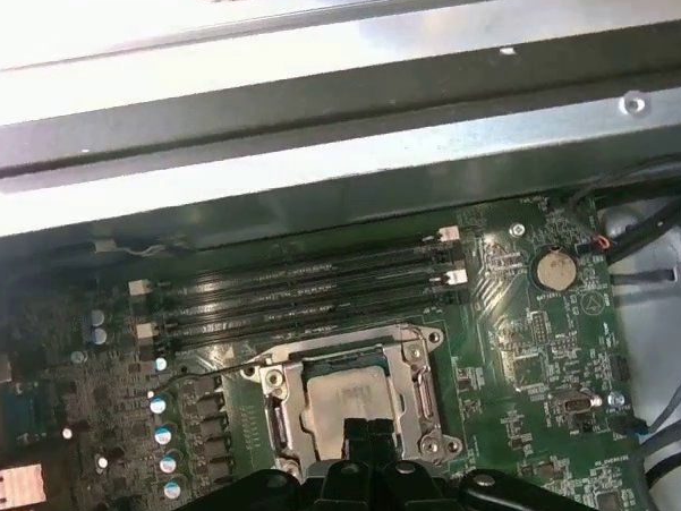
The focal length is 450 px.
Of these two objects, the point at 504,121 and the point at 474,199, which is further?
the point at 474,199

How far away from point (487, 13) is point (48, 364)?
30.3cm

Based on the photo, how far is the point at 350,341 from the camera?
223 millimetres

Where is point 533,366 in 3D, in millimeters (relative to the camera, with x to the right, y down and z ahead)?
(98, 57, 227)

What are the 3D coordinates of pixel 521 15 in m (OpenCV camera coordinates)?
(0.104, -0.138, 0.260)

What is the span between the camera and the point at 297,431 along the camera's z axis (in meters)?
0.214

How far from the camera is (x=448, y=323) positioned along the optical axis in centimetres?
22.7

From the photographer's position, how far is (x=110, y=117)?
0.249 feet

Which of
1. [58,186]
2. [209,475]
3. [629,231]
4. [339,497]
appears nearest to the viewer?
[58,186]

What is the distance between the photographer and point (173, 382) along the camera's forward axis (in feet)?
0.721

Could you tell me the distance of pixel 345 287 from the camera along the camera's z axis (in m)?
0.225

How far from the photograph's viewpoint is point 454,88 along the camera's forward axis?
3.11 inches

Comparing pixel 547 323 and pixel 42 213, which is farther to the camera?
pixel 547 323

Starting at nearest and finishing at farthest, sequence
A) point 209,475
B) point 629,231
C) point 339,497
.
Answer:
point 339,497, point 209,475, point 629,231

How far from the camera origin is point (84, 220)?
0.253 feet

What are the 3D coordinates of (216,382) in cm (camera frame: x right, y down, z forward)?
(-6.1, 6.2, 21.8)

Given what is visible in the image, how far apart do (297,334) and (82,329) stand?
4.21 inches

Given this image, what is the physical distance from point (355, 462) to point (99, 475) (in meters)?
0.168

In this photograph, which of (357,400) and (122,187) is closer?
(122,187)

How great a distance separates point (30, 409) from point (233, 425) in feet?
0.320

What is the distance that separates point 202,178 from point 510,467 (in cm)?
21.9

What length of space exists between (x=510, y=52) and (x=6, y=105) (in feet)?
0.904

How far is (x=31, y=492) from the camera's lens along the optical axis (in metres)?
0.188
